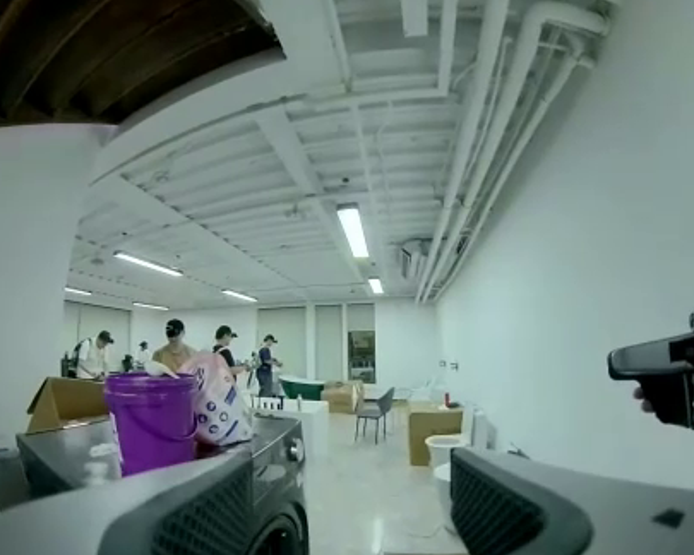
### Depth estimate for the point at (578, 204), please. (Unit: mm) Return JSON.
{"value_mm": 1046}

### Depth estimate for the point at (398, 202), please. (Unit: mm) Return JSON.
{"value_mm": 2708}

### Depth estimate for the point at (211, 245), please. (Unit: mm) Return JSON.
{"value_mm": 3543}

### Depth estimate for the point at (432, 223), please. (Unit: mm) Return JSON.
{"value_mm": 3089}

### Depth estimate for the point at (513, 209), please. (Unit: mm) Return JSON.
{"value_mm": 1828}

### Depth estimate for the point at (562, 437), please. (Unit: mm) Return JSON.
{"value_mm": 1004}

